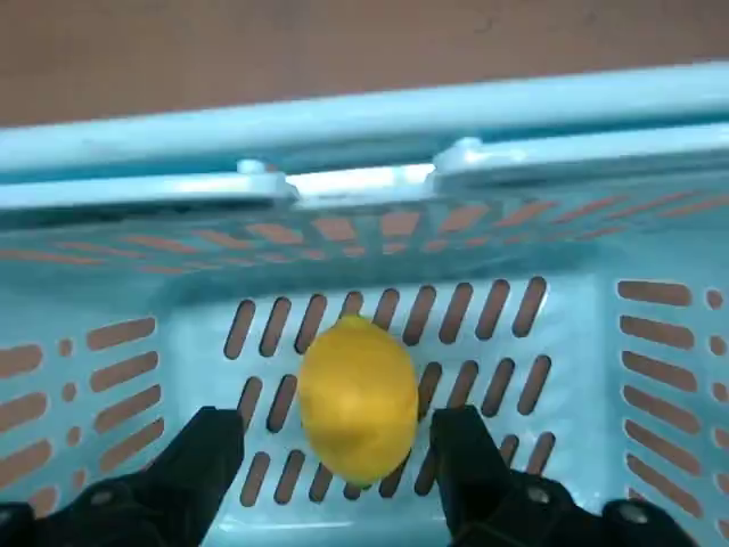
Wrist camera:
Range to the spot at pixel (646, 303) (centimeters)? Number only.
21.8

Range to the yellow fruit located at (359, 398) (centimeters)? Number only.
21.1

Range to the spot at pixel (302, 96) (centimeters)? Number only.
26.4

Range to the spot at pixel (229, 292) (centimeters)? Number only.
26.7

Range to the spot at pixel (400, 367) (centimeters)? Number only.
22.3

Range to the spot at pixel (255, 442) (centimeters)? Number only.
27.1

